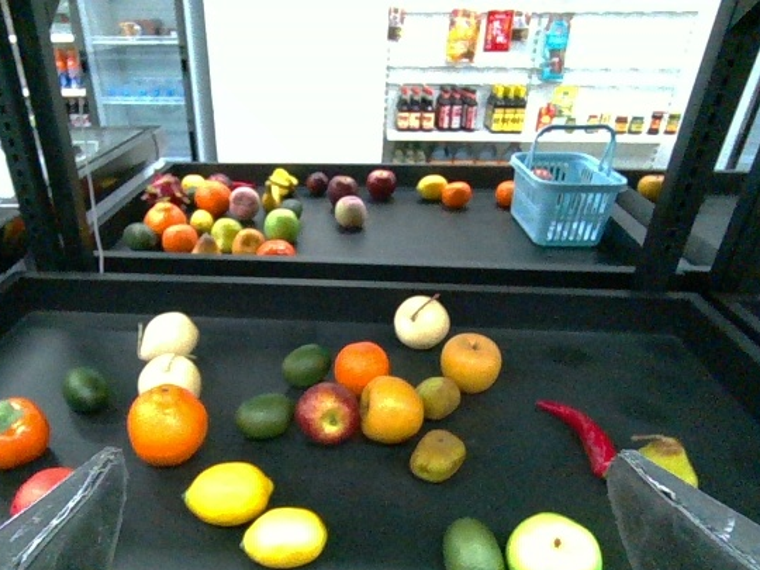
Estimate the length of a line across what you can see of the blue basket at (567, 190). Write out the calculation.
Physical size ≈ 30.5 cm
Opposite edges: (514, 186), (627, 186)
Size in pixels = 627 − 514 = 113 px
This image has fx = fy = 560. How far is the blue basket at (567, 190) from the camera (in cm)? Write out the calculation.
Distance = focal length × physical size ÷ size in pixels = 560 × 30.5 ÷ 113 = 151.2 cm
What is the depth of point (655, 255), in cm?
101.5
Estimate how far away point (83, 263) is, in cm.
108.0
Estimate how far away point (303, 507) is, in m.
0.65
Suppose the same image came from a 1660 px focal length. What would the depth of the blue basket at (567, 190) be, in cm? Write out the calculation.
Distance = focal length × physical size ÷ size in pixels = 1660 × 30.5 ÷ 113 = 448.1 cm
